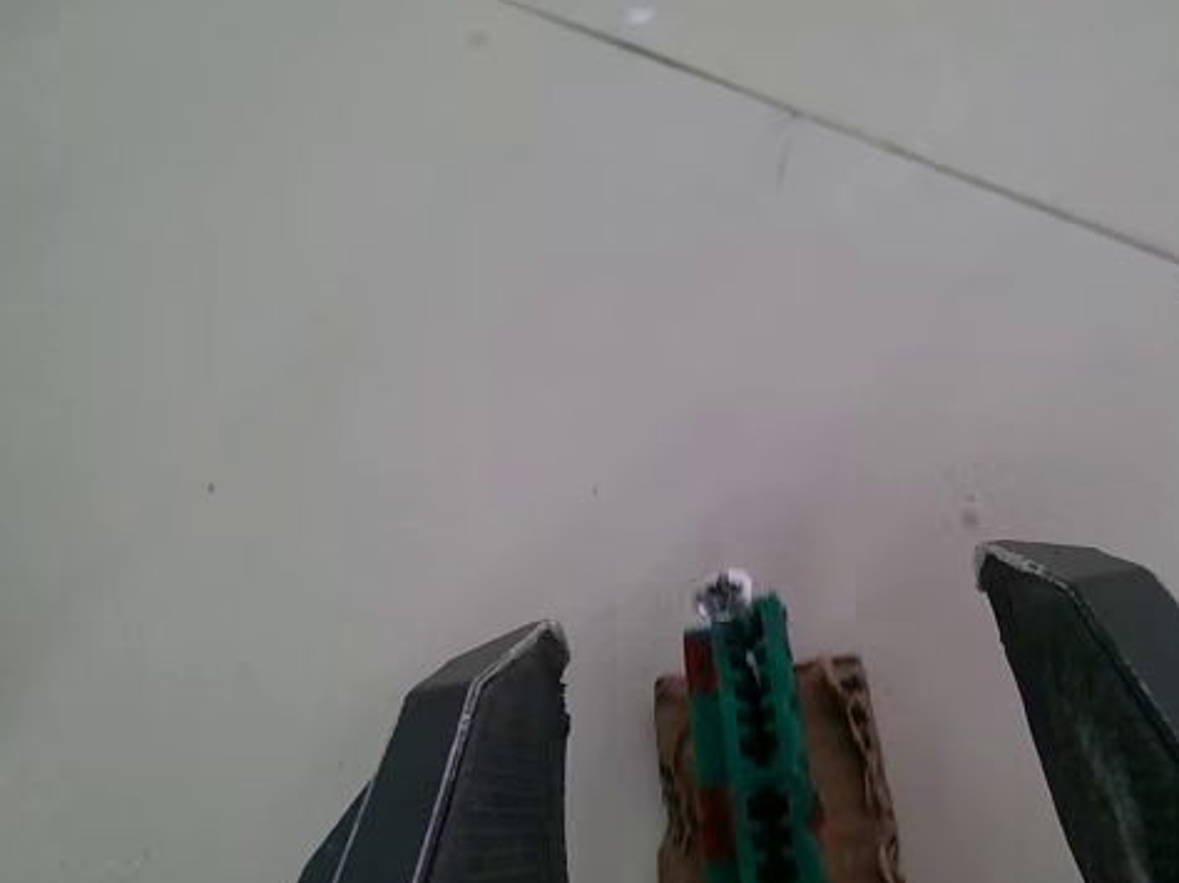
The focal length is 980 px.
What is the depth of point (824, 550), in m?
0.114
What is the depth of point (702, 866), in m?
0.096
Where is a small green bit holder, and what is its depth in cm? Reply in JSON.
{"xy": [759, 819], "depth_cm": 9.5}
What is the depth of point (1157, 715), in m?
0.065
